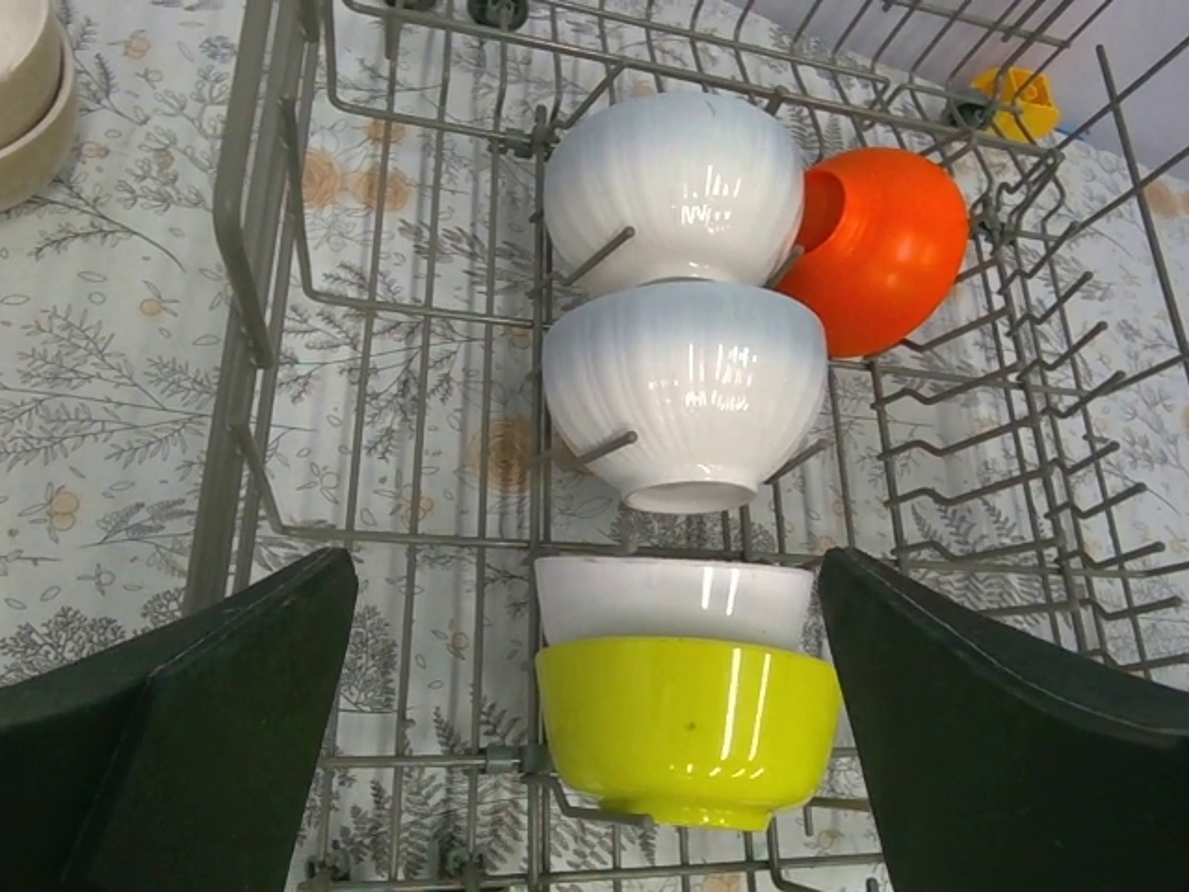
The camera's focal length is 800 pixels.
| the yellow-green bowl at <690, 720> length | 9.6 cm |
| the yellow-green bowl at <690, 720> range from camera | 24.7 cm |
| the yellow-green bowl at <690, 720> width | 5.9 cm |
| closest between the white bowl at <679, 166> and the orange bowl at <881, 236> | The white bowl |
